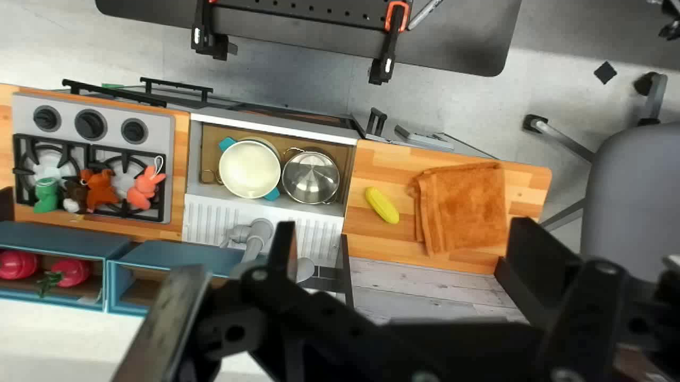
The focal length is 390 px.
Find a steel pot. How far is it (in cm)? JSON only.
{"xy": [311, 178], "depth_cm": 83.4}
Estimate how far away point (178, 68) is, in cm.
126.3
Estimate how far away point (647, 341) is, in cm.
10.2
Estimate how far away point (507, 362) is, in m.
0.078
